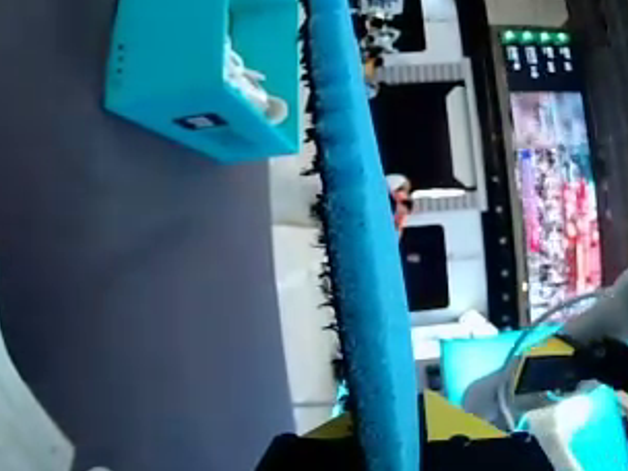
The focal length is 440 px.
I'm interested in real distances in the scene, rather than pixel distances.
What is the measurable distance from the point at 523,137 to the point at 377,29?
3.196 meters

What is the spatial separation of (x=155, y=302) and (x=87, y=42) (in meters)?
0.297

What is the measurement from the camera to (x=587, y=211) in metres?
6.003

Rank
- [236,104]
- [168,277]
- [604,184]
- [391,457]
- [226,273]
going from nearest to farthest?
[391,457]
[236,104]
[168,277]
[226,273]
[604,184]

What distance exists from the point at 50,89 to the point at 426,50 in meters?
7.774

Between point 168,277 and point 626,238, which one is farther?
point 626,238

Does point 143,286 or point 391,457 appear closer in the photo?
point 391,457

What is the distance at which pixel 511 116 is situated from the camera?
6461mm

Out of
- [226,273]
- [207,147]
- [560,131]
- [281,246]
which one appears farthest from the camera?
[560,131]

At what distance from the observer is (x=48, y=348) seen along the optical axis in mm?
307

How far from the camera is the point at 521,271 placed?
646.3cm

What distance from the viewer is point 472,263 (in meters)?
6.994

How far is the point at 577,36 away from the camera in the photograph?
5.695 m

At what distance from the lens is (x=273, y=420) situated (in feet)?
2.874

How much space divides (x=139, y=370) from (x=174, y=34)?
1.133 feet

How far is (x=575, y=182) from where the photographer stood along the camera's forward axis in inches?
239.16

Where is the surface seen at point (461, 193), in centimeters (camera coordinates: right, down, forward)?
(248.6, -72.1, 708.6)

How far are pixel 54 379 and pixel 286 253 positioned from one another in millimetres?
4091

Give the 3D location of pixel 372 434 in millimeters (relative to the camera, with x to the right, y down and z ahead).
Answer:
(7, 29, 59)

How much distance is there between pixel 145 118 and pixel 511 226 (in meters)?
7.035

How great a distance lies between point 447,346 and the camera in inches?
59.98

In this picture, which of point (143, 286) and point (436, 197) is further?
point (436, 197)

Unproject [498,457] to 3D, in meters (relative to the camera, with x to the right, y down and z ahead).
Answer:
(0.035, 0.045, 0.074)
